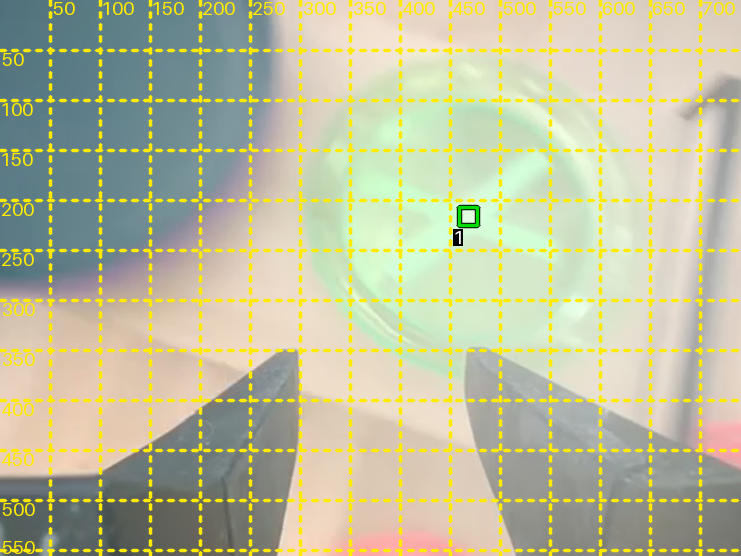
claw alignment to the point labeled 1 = Right 5.1 cm / up 0.3 cm
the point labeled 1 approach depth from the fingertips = 14.1 cm
